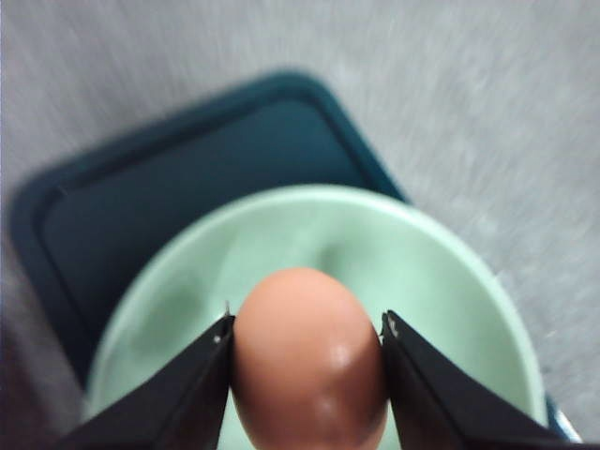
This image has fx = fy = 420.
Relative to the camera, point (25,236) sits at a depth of 7.1 in.
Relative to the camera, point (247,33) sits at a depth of 9.3 in.
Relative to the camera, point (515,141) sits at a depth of 9.5 in.
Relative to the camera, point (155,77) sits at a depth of 8.7 in.
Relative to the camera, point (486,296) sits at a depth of 5.8 in.
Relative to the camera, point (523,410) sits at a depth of 5.4 in.
